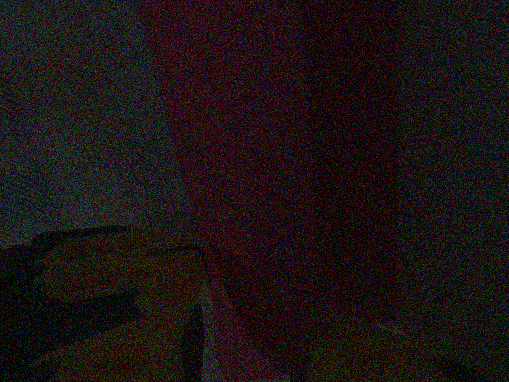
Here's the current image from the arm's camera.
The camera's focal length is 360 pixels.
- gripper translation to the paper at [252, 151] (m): 0.002 to the right, 0.039 up and 0.022 forward
